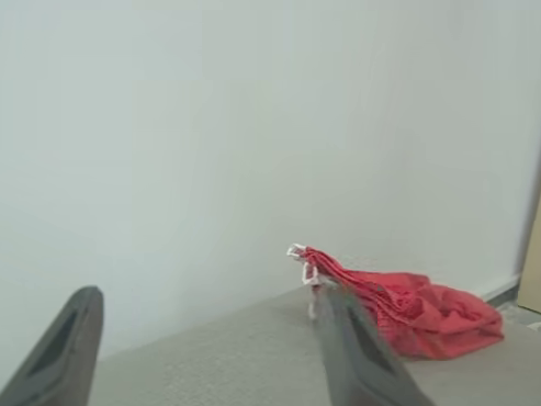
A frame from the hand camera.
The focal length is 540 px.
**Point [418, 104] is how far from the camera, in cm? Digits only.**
94.8

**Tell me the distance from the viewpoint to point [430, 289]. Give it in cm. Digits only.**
44.6

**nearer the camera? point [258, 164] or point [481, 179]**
point [258, 164]

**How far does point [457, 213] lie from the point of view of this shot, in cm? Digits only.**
111.8

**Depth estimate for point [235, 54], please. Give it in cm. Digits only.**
66.6

